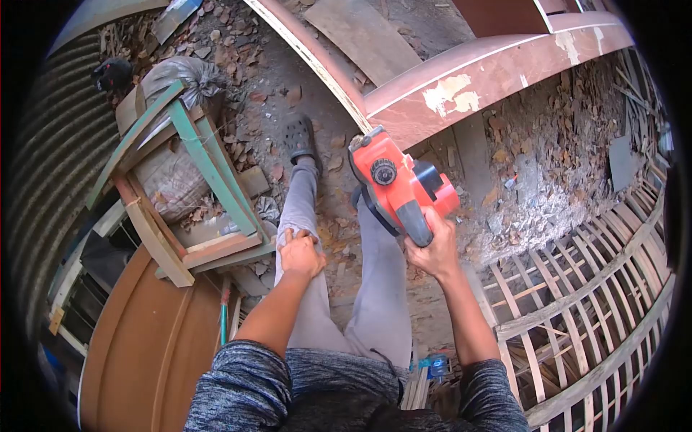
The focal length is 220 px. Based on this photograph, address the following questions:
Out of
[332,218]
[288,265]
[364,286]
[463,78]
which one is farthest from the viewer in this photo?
[332,218]

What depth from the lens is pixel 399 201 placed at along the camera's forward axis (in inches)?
13.69

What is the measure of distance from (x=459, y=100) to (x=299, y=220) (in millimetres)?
507

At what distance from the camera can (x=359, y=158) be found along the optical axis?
372 millimetres

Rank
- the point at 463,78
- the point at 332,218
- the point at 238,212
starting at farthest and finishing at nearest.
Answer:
the point at 332,218
the point at 238,212
the point at 463,78

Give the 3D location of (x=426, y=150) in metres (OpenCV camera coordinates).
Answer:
(0.335, -0.276, 0.824)

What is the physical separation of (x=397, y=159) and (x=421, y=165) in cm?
4.2

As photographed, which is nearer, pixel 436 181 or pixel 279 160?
pixel 436 181

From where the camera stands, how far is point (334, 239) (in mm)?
1183

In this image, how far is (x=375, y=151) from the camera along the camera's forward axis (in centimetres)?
35.3

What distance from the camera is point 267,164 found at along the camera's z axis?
882mm

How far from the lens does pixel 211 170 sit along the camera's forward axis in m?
0.612

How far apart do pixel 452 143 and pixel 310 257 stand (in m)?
0.709

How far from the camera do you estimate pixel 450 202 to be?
0.383 meters

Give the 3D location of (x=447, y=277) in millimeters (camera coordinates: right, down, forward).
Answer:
(174, 99, 335)

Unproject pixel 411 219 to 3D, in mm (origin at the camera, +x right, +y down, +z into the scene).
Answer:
(102, 1, 325)

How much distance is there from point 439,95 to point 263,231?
76.3 centimetres

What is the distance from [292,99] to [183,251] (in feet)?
2.817

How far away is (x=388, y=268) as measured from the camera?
57.3 centimetres

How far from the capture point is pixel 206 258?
0.806 m

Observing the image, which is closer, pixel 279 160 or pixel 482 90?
pixel 482 90

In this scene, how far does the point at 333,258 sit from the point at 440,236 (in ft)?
3.379
